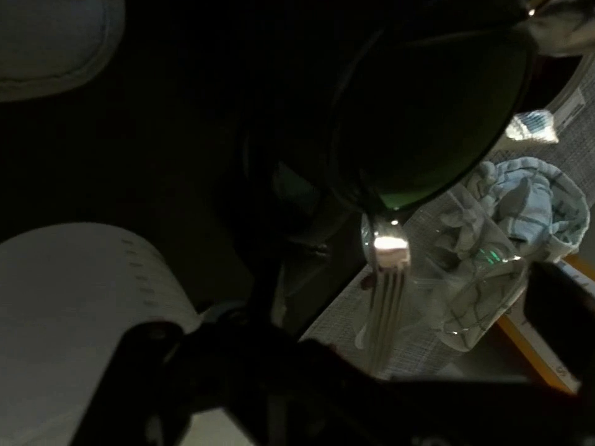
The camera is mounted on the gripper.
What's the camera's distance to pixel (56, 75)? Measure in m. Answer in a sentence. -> The camera is separated from pixel (56, 75) by 0.179 m.
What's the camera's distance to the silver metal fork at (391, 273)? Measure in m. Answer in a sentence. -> The camera is separated from the silver metal fork at (391, 273) by 0.161 m.
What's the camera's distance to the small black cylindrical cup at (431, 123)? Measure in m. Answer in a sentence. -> The camera is separated from the small black cylindrical cup at (431, 123) by 0.161 m.
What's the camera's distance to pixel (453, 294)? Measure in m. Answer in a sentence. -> The camera is separated from pixel (453, 294) by 0.442 m.
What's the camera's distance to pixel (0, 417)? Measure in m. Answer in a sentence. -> The camera is separated from pixel (0, 417) by 0.142 m.
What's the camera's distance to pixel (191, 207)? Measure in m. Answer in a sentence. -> The camera is separated from pixel (191, 207) by 0.263 m.
